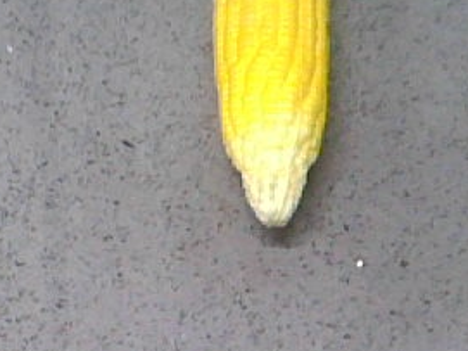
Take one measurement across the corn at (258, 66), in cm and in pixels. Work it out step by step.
True size ≈ 4.6 cm
Edge pixels: (215, 66), (327, 66)
Size in the image = 327 - 215 = 112 px
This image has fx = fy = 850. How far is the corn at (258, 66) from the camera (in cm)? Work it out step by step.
Distance from the camera = focal length * true size / size in the image = 850 * 4.6 / 112 = 34.9 cm
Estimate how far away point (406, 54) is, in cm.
40.7
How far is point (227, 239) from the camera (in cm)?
34.5
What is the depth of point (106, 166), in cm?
36.5
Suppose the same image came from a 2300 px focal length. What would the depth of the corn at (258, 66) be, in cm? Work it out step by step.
Distance from the camera = focal length * true size / size in the image = 2300 * 4.6 / 112 = 94.5 cm
